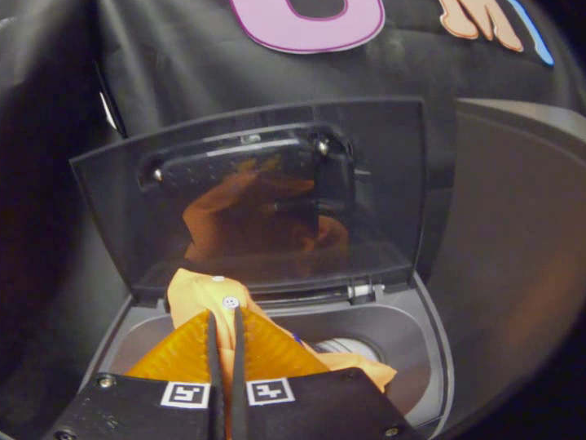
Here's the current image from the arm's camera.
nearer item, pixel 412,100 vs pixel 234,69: pixel 412,100
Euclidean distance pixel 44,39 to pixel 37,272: 15.7 inches
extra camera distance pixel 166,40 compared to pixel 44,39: 6.6 inches
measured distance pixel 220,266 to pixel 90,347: 10.9 inches
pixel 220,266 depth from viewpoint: 10.8 inches
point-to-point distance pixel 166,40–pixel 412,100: 16.6 inches
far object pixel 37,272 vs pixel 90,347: pixel 90,347
